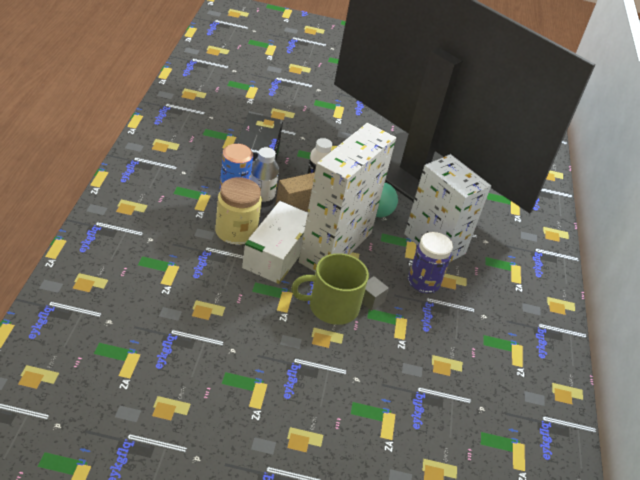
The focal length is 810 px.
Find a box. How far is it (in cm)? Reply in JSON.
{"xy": [276, 243], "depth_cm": 137.4}
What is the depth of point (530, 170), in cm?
147.6
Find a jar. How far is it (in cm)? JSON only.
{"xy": [430, 262], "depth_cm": 137.0}
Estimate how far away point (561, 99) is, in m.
1.371
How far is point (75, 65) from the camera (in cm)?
339.0
